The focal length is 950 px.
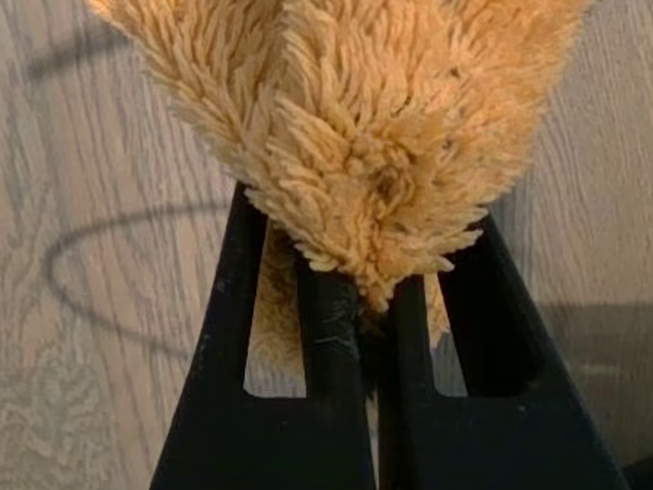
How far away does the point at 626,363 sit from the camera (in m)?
0.572

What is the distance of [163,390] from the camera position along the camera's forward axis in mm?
575

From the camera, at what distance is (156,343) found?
21.91 inches

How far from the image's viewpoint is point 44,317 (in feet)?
1.782

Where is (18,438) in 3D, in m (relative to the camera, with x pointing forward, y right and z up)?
(0.586, -0.191, -0.119)

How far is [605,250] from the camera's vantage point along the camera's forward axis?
534 mm

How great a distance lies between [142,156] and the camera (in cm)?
49.7

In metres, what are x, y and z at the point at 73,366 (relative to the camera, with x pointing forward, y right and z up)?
(0.562, -0.151, -0.072)

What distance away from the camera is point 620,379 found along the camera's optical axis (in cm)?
57.8

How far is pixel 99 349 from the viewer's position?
555 mm

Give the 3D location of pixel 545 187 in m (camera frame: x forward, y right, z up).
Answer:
(0.515, 0.116, 0.031)

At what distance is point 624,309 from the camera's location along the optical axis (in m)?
0.554
